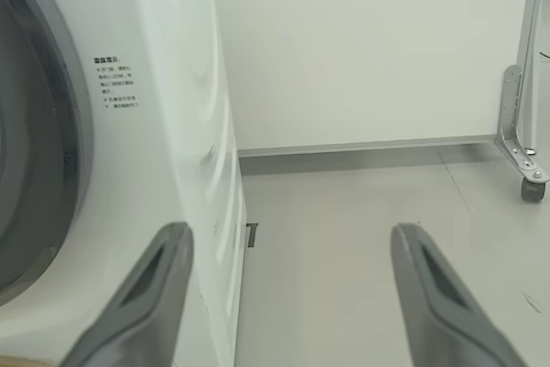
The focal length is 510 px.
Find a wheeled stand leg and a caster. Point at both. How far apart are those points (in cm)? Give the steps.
Wheeled stand leg: at (513, 80), depth ~ 100.8 cm
Caster: at (531, 188), depth ~ 96.9 cm
Offset in the image plane ~ 22.2 cm
Depth offset = 100.8 - 96.9 = 3.9 cm
Distance = sqrt(offset in the image plane**2 + depth offset**2) = sqrt(22.2**2 + 3.9**2) = 22.5 cm
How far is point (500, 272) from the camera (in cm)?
82.7
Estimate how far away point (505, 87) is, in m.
1.017
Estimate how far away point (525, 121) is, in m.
1.047
